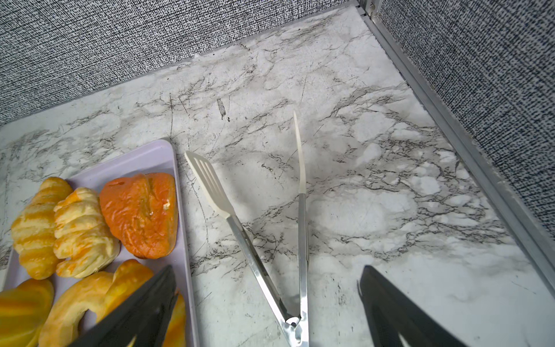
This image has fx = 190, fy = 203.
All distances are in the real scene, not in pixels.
Length of the straight line joining the point at (354, 50) and the point at (346, 158)? -> 195 millimeters.
If you stretched a string from the point at (39, 198) straight to the point at (499, 304), how long would it be? -> 562 millimeters.
Which sits in front relative to the camera, the point at (354, 50) or the point at (416, 112)? -> The point at (416, 112).
How far away does the point at (346, 158) sit from the point where this was shot? -> 261 millimeters.
If I'm looking through this camera, how far away is the point at (133, 228)? -> 237 millimeters.
Verify: the point at (75, 246) has smaller depth from the camera than the point at (39, 198). Answer yes or no. -> Yes.
Is the gap between the camera and the point at (499, 304) smaller than 80 millimeters? Answer yes or no. -> No.
